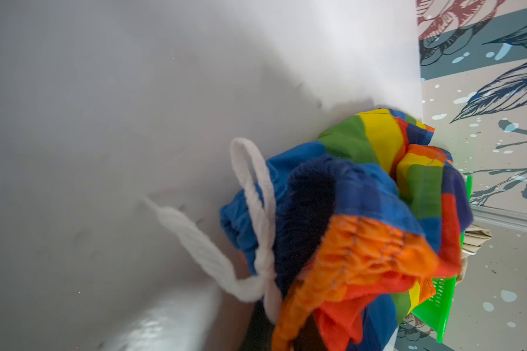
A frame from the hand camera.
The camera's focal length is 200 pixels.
**Question:** depth of the white drawstring
**Answer:** Roughly 7.8 centimetres.

